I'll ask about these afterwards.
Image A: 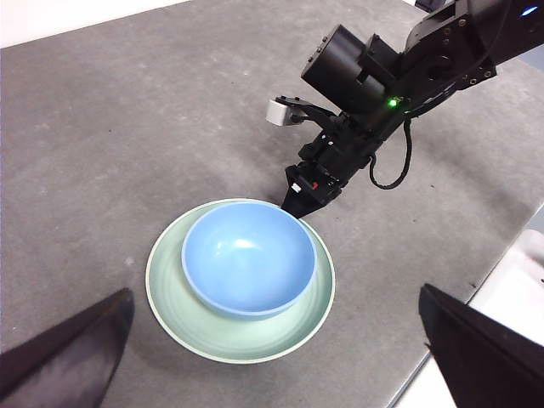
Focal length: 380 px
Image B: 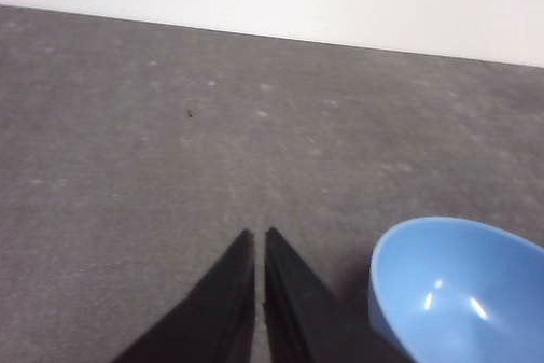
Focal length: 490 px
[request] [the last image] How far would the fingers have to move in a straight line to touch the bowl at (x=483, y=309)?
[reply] 25 cm
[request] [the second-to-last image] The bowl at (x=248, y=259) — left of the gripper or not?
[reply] yep
